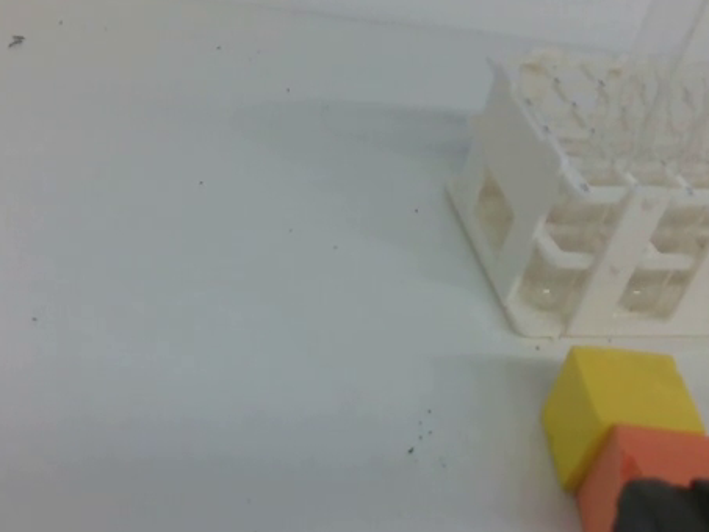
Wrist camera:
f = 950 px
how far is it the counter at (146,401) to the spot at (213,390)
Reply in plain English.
A straight line from the counter at (146,401) to the spot at (213,390) would be 2.2 cm long.
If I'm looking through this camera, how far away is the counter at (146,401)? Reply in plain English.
The counter at (146,401) appears at a camera distance of 29.7 cm.
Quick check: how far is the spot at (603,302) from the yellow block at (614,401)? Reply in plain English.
A straight line from the spot at (603,302) to the yellow block at (614,401) would be 6.8 cm long.
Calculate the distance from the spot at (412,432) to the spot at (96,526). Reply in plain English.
Taking depth into account, the spot at (412,432) and the spot at (96,526) are 10.4 cm apart.
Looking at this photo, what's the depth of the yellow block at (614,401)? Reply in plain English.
The range from the camera to the yellow block at (614,401) is 28.7 cm.
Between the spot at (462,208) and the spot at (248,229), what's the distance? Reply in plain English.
Straight-line distance, the spot at (462,208) to the spot at (248,229): 9.6 cm.
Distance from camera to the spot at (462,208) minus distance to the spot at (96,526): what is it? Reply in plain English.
Measured from the camera, the spot at (462,208) sits behind the spot at (96,526) by 16.1 cm.
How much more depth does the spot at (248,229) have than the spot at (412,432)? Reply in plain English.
From the camera, the spot at (248,229) is more distant than the spot at (412,432) by 8.2 cm.
